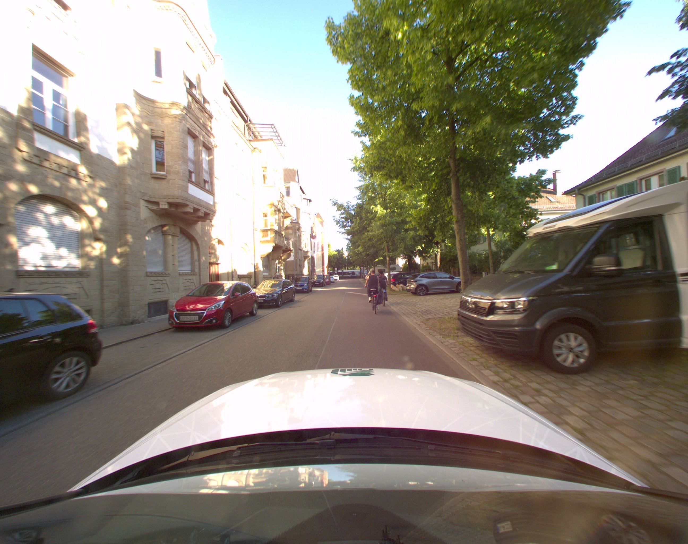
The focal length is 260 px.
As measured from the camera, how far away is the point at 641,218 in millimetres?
3756

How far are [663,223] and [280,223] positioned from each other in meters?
22.4

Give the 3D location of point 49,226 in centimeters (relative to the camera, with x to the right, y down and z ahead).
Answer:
(-801, -116, 689)

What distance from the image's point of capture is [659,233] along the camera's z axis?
373 centimetres

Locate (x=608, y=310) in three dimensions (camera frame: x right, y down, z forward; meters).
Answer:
(3.67, 0.55, 3.64)

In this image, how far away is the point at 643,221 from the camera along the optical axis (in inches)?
146

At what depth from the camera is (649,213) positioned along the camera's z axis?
3.70 m

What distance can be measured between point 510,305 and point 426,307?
23.3 ft

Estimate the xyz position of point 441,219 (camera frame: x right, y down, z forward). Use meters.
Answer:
(3.27, -1.79, 9.10)

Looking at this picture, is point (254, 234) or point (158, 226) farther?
point (254, 234)

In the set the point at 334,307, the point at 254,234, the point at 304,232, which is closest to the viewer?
the point at 334,307

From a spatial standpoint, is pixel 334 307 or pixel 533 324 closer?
pixel 533 324

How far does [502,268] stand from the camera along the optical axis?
5219 millimetres

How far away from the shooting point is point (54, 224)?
7012 mm

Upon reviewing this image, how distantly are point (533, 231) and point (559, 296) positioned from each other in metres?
1.89

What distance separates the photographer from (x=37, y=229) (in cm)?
661

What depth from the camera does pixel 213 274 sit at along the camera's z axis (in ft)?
49.9

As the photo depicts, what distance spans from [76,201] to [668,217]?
12885 mm

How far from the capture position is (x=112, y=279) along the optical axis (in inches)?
327

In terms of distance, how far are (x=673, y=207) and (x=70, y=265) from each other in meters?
13.1

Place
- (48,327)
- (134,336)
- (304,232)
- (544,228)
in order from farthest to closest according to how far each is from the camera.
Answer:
(304,232)
(134,336)
(544,228)
(48,327)

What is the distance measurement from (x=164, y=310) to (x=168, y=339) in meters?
4.35

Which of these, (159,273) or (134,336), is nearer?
(134,336)
